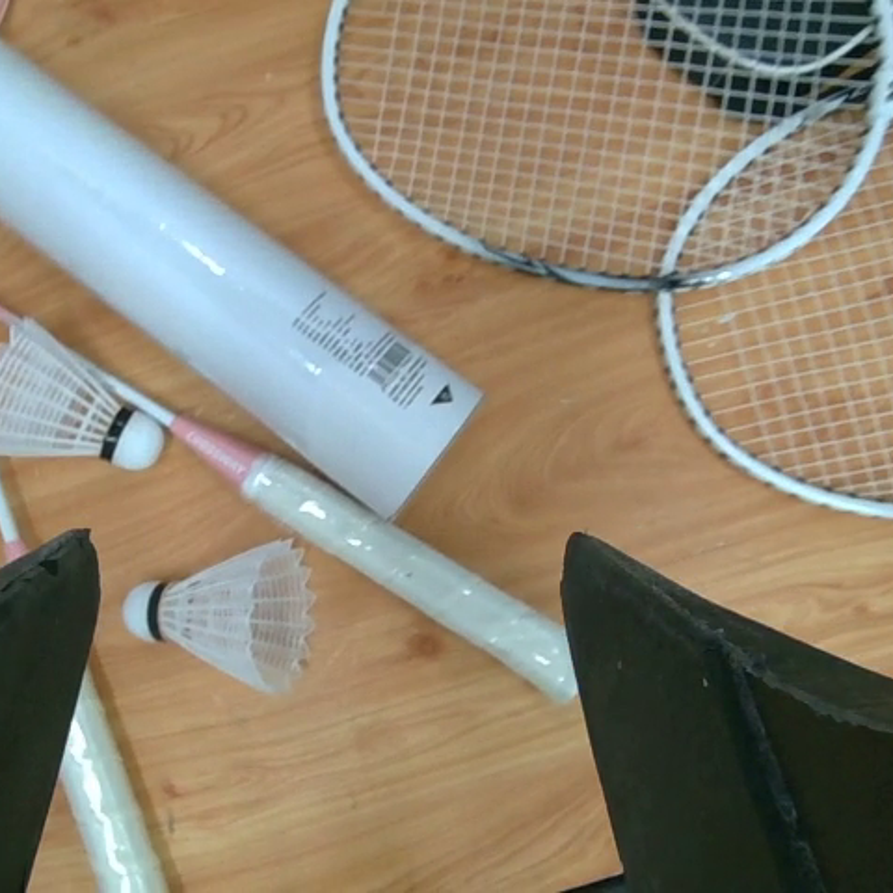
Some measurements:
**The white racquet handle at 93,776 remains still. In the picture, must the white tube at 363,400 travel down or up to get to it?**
down

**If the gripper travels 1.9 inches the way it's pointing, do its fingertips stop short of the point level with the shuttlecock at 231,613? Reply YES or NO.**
YES

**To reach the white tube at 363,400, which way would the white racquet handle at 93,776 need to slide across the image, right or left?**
right

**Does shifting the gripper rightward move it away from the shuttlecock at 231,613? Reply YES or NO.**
YES

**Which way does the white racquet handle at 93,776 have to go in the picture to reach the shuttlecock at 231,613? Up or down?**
up

